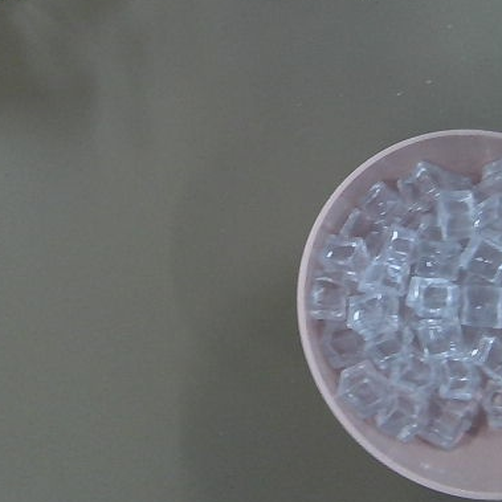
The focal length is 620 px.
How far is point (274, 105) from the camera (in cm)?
45.4
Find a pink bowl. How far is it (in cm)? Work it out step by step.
Pixel: (481, 330)
Edges: (478, 131), (478, 498)
Apparent size = 498 - 131 = 367 px
True size ~ 19.8 cm
Distance = focal length * true size / apparent size = 620 * 19.8 / 367 = 33.4 cm
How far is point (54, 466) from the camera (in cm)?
39.6
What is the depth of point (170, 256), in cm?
42.8
